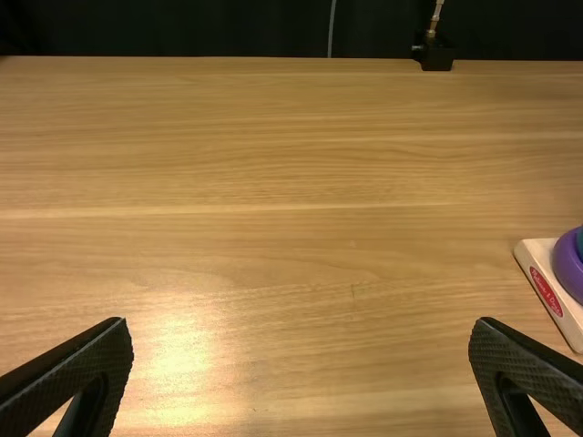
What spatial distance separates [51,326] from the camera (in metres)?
0.221

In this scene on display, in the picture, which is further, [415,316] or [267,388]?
[415,316]

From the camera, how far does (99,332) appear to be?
0.073 m

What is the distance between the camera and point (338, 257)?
0.271m

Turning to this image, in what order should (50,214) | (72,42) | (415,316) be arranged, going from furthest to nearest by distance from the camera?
(72,42)
(50,214)
(415,316)

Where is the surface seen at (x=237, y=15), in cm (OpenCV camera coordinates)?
(-8.7, -30.5, 53.4)

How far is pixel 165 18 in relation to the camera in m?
0.532

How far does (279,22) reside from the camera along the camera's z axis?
543 mm

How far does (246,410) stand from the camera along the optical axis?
191mm

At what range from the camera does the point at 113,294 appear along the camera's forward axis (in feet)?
0.787

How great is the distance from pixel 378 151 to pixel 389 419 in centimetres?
26.2

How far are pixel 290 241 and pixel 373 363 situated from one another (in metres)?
0.109

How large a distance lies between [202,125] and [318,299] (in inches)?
10.13

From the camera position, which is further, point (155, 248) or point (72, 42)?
point (72, 42)

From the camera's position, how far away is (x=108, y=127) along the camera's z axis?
0.396 metres

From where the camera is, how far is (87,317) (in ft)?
0.744

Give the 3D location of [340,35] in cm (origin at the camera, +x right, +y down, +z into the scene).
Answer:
(7.2, -28.6, 56.0)

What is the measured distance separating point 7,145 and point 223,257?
28.1 centimetres

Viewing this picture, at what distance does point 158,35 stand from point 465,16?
48.0 cm

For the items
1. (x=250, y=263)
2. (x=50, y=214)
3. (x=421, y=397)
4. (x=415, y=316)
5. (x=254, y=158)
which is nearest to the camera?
(x=421, y=397)

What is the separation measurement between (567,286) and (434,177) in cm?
14.9

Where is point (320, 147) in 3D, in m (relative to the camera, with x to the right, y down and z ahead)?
(0.027, -0.074, 0.380)

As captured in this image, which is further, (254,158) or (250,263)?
(254,158)
